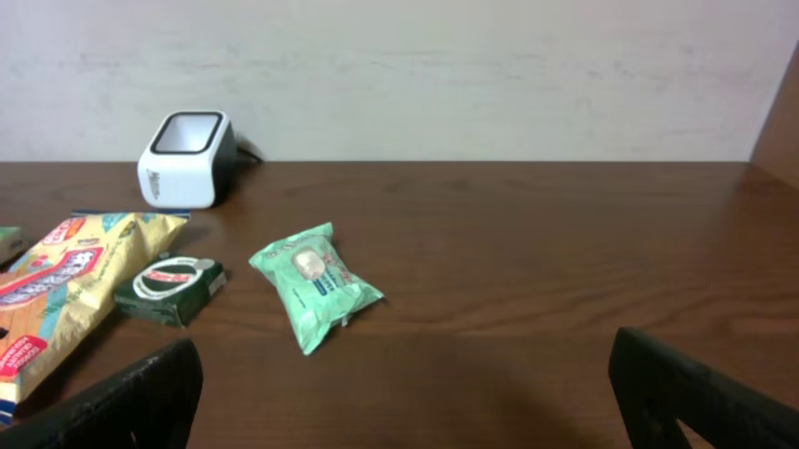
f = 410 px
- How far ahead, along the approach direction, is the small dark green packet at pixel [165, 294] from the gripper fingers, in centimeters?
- 19.8 centimeters.
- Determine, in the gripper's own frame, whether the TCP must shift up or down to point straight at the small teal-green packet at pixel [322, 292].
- Down.
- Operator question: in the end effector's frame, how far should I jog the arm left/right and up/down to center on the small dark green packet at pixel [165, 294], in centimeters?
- Left 18.7 centimeters / down 11.7 centimeters.
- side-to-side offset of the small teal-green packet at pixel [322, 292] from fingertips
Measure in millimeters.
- Left 59 millimeters.
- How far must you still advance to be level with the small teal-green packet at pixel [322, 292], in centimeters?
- 19.4 centimeters.
